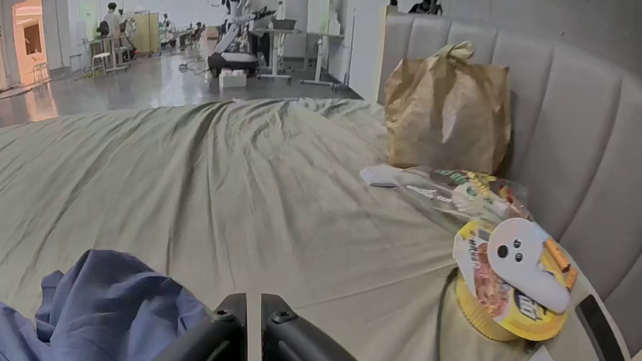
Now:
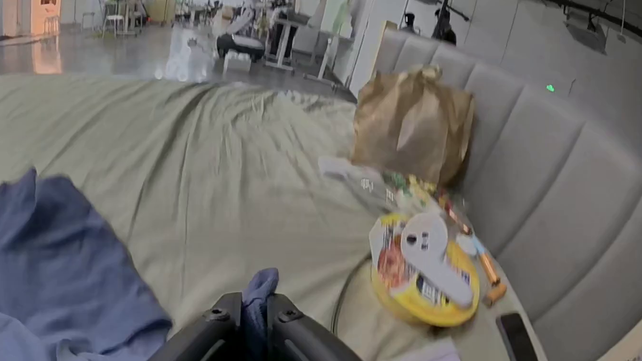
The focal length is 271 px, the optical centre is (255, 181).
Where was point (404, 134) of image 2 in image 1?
[447, 125]
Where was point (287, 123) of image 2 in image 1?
[311, 134]
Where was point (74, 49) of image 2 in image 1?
[67, 92]
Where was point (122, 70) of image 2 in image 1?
[119, 106]
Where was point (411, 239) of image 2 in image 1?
[502, 251]
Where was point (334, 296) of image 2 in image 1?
[431, 335]
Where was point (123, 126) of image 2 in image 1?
[129, 168]
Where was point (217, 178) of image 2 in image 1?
[256, 215]
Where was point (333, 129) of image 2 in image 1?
[361, 132]
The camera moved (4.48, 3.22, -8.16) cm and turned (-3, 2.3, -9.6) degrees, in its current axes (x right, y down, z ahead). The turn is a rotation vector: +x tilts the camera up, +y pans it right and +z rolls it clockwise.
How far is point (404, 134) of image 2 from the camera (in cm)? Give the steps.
In image 1: (447, 125)
Lens distortion: too large to triangulate
Estimated depth ≈ 50.8 cm
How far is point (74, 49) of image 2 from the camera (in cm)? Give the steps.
In image 1: (67, 92)
Lens distortion: too large to triangulate
Estimated depth ≈ 358.3 cm
